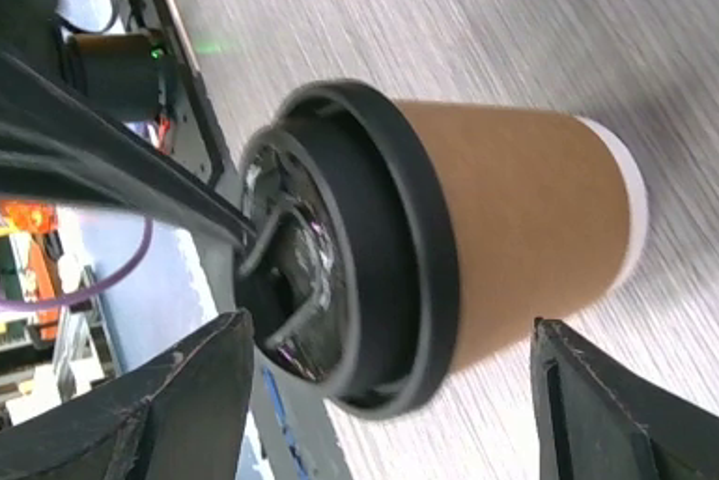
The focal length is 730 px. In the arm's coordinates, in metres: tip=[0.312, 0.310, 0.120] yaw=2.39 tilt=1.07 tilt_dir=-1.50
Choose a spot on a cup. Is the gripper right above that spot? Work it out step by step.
Cup: at (520, 236)
Going straight down, the gripper lands at: (449, 316)
Offset right in the picture: about -0.007 m, after correcting for the viewing angle (in raw pixels, the point is right of the landing spot)
Offset up in the picture: about 0.013 m
Picture right, in the arm's axes = (cos(yaw), sin(yaw)) = (cos(2.39), sin(2.39)) = (-0.731, 0.683)
Picture up, in the arm's axes = (-sin(yaw), cos(yaw)) = (-0.683, -0.731)
Move = offset right * picture right + offset up * picture up = -0.007 * (-0.731, 0.683) + 0.013 * (-0.683, -0.731) = (-0.004, -0.014) m
New position = tip + move = (0.312, 0.310) + (-0.004, -0.014) = (0.308, 0.296) m
Distance to move = sqrt((-0.004)^2 + (-0.014)^2) = 0.015 m
Lined up (within 0.02 m)? 0.015 < 0.02, so yes
